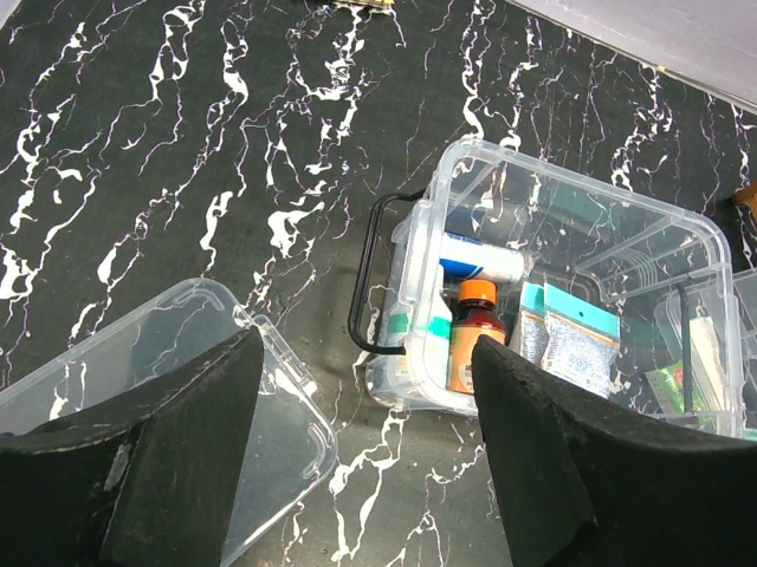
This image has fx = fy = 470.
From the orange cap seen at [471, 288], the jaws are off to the left as seen in the photo.
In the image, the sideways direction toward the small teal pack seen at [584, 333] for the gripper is right.
